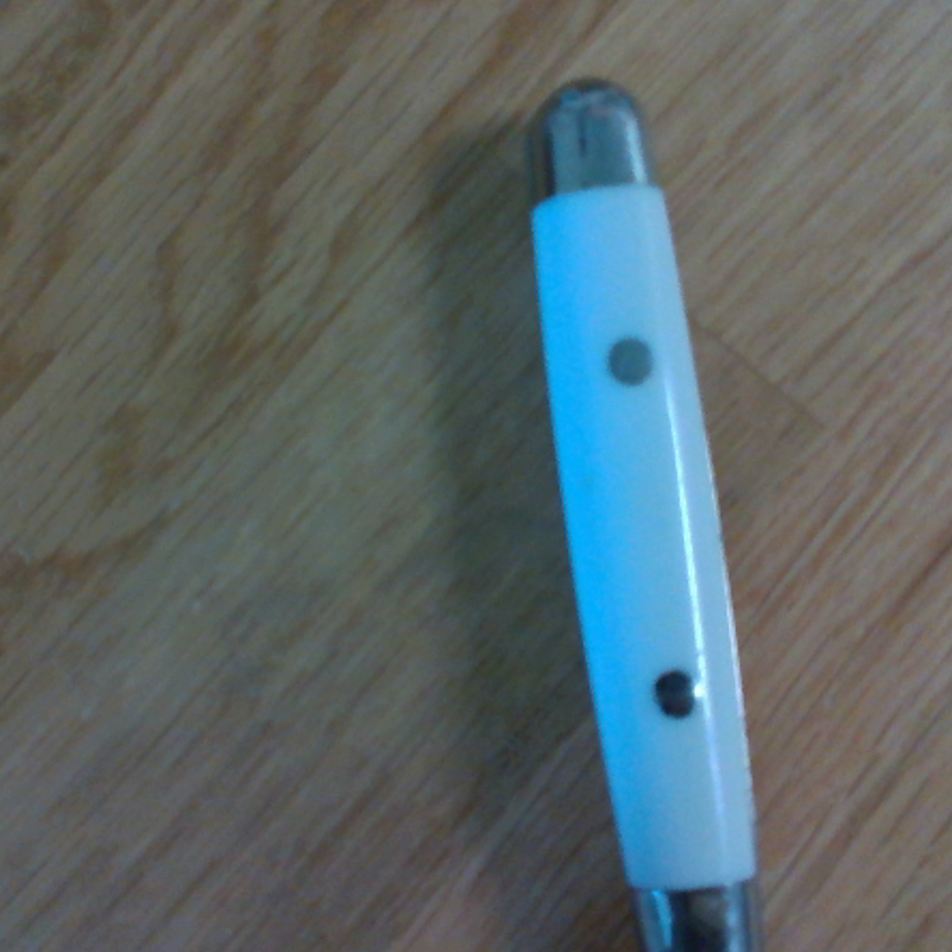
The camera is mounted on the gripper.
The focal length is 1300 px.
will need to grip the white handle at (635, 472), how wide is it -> 0.6 inches or so.
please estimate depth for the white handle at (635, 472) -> Its depth is about 5.2 inches.
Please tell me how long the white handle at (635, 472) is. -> It measures roughly 2.8 inches.
